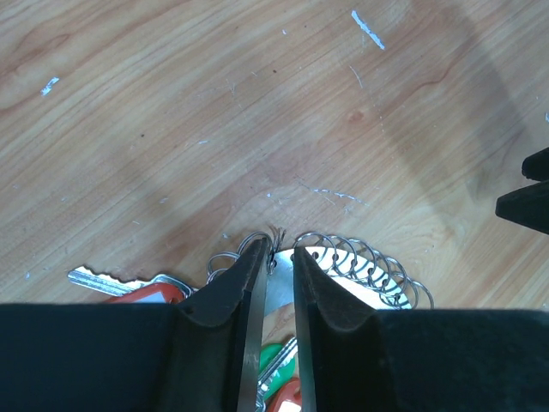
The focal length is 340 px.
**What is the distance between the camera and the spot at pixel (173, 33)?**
about 0.152m

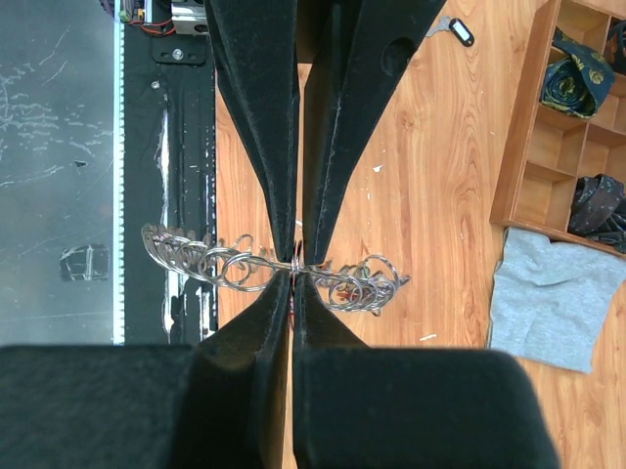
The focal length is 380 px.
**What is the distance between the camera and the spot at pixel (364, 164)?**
about 0.544m

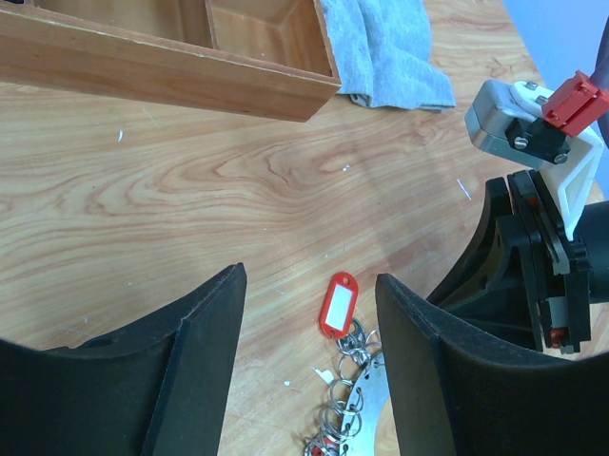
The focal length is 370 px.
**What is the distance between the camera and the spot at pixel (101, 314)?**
about 0.181m

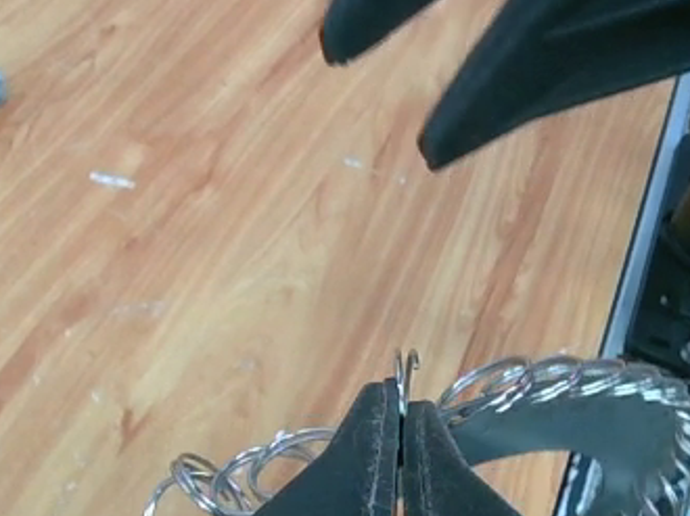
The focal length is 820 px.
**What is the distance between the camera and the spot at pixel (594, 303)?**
about 0.470m

